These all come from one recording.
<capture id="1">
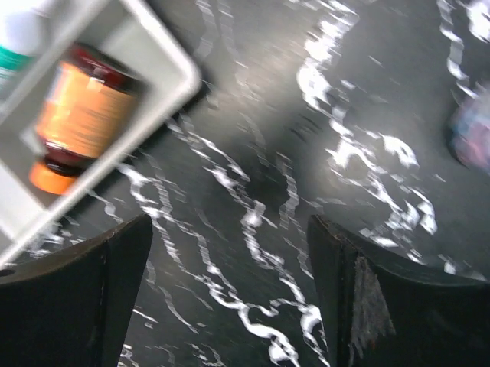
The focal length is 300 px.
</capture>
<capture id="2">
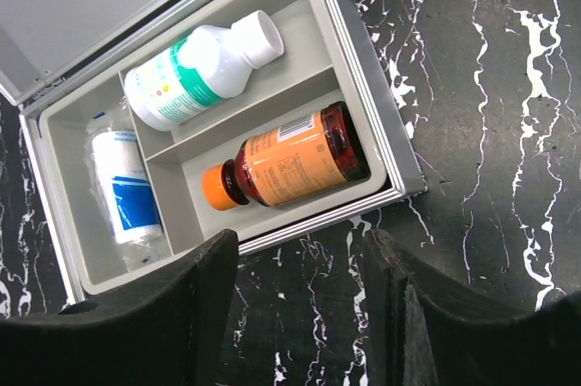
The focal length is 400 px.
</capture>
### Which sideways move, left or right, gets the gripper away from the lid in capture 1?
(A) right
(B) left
A

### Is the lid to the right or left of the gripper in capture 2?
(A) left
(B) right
A

